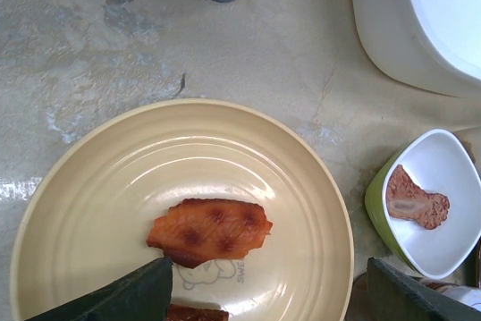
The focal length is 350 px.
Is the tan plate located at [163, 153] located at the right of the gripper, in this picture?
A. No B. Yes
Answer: A.
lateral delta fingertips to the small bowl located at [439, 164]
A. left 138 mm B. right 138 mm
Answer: B.
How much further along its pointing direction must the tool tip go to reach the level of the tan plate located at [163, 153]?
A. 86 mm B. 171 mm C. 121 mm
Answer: A.
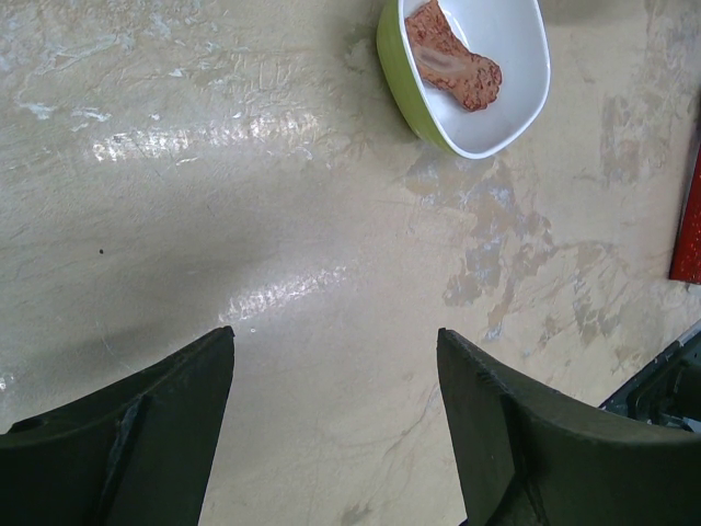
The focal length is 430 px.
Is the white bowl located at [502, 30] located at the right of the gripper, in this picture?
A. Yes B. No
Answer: A.
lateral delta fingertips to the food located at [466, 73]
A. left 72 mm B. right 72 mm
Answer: B.
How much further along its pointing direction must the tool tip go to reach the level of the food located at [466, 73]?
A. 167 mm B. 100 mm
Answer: A.
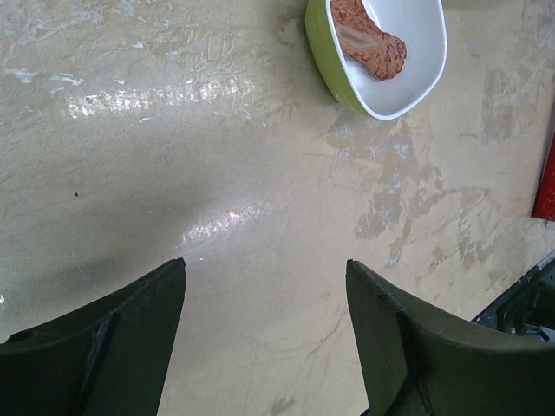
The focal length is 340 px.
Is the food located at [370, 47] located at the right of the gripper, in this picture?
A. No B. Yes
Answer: B.
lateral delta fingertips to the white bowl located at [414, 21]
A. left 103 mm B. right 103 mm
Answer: B.
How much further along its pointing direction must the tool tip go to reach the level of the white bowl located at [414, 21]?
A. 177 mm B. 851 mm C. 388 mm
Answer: A.
